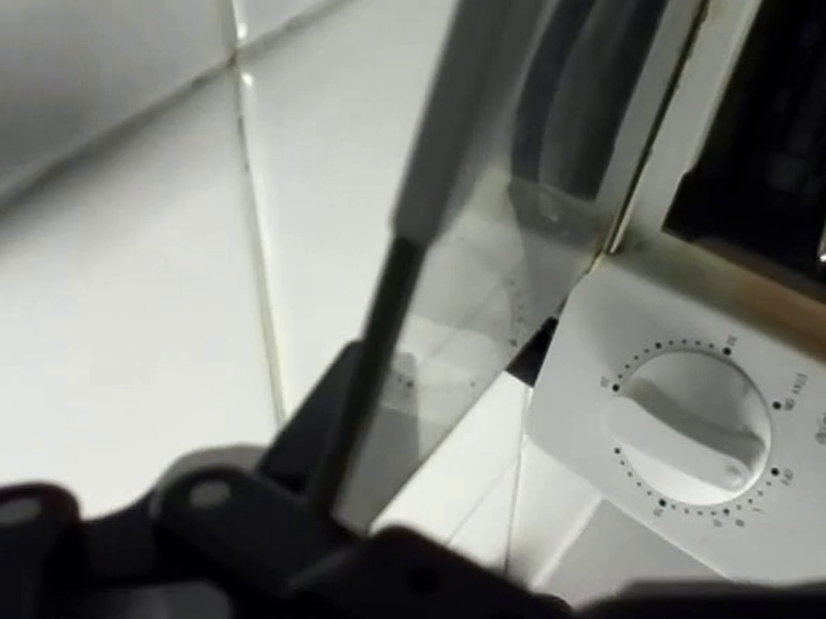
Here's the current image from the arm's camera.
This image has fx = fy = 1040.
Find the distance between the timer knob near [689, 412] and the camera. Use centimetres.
The range from the camera to the timer knob near [689, 412] is 27.4 cm.
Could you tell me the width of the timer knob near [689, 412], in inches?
A gripper closing on the timer knob near [689, 412] needs an opening of about 1.6 in.
